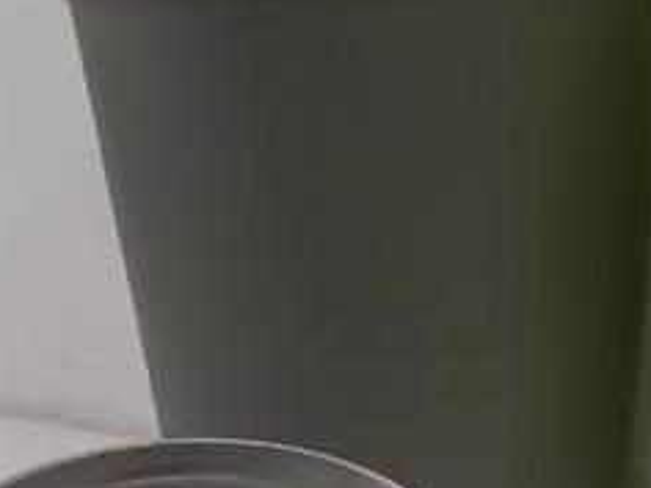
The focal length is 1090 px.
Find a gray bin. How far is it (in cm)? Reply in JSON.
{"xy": [439, 219], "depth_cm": 29.1}
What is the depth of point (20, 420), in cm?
65.2
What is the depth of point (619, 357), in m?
0.339
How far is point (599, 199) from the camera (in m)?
0.304
